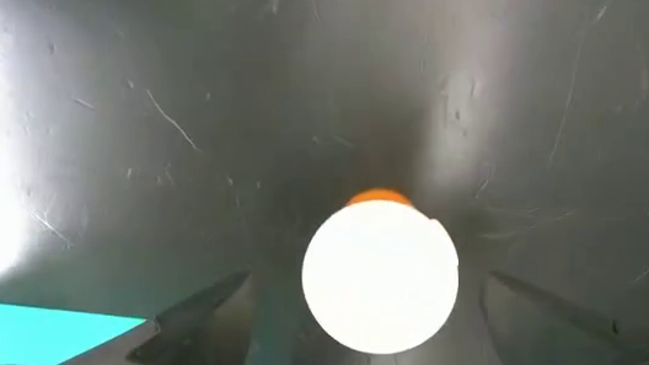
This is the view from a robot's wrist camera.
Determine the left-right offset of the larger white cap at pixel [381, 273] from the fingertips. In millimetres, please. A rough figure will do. 2mm right to line up with the larger white cap at pixel [381, 273].
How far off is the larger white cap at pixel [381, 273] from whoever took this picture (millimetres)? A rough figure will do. About 104mm from the camera.
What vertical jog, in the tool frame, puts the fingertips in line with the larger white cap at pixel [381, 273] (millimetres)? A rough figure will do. 6mm up in the wrist view.
